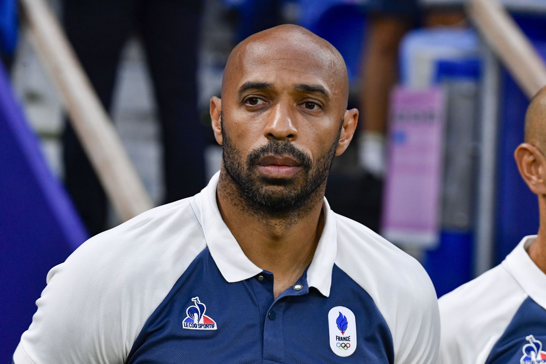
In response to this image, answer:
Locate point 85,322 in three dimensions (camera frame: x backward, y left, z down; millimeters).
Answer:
(-3424, 467, 349)

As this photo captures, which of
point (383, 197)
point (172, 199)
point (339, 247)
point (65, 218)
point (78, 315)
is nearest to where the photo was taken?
point (78, 315)

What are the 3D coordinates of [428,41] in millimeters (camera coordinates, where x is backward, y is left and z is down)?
(-7305, -826, -746)

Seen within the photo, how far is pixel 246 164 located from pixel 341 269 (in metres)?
0.43

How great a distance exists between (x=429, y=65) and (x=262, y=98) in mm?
3420

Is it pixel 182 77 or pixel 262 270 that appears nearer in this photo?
pixel 262 270

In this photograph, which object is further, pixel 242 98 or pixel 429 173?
pixel 429 173

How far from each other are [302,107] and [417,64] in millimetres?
3418

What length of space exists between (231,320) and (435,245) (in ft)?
11.7

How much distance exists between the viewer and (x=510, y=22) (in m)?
6.80

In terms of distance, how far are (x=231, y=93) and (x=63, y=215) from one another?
1245mm

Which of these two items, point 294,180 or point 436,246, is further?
point 436,246

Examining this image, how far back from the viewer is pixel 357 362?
364 cm

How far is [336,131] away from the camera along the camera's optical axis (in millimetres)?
4102

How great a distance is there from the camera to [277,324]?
11.8ft

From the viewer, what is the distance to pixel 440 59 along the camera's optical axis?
23.4 feet

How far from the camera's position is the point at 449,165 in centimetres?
710

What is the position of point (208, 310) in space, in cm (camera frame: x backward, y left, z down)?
(-357, 17, 33)

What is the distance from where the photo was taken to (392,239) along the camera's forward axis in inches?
285

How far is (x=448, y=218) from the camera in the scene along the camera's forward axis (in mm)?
7047

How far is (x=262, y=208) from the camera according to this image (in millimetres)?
3863

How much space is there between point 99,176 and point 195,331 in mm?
2447

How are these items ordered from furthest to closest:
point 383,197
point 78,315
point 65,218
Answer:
1. point 383,197
2. point 65,218
3. point 78,315
